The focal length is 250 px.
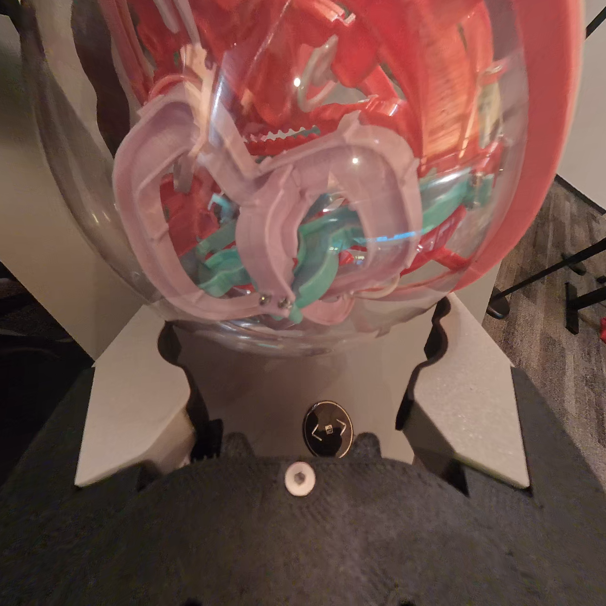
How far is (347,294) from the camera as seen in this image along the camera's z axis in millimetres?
80

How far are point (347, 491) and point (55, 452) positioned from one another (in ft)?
0.21

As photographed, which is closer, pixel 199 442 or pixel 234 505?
pixel 234 505

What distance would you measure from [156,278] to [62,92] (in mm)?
47

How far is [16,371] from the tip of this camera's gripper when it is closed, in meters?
0.35

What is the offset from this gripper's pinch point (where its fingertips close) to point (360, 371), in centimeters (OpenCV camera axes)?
(4.2, 6.6, 3.8)

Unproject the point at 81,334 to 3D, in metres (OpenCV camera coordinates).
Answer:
(-0.122, 0.017, 0.140)

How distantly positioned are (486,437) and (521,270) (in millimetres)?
2412

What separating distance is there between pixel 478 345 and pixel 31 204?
259 mm

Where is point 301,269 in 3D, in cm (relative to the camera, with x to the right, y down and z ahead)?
(0.0, -0.9, 6.9)

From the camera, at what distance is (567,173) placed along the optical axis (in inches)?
130.23

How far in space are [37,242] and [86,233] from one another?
0.13m

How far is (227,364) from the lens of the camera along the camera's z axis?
159 millimetres

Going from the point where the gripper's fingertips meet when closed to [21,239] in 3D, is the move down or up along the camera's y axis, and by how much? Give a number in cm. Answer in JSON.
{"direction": "up", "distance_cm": 2.3}

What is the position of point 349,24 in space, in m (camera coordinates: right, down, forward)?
(0.009, -0.056, 0.052)

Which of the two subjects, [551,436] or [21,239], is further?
[21,239]

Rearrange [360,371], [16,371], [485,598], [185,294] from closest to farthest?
1. [485,598]
2. [185,294]
3. [360,371]
4. [16,371]

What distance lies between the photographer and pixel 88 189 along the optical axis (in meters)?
0.07

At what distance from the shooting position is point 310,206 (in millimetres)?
63

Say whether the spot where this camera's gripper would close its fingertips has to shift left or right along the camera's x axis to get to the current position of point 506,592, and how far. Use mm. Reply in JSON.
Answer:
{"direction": "right", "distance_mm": 29}

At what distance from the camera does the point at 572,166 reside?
3245 mm

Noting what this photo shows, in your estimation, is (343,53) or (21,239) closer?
(343,53)

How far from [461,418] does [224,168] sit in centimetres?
8.5

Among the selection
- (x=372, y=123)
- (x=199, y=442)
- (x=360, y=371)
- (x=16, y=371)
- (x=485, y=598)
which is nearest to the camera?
(x=485, y=598)

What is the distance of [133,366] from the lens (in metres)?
0.08

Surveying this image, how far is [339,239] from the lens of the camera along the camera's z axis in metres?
0.07

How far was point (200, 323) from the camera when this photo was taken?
87mm
